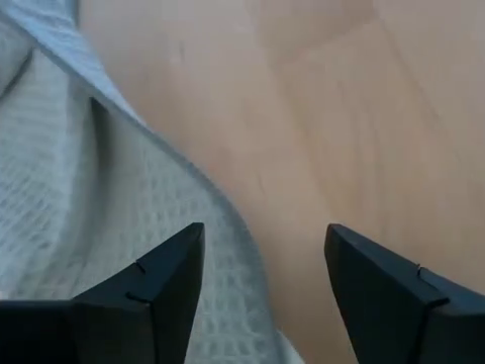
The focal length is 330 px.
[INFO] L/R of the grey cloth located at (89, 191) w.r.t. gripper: left
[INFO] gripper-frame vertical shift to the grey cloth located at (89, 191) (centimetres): up 0.2
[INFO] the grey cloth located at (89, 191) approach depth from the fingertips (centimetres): 4.1
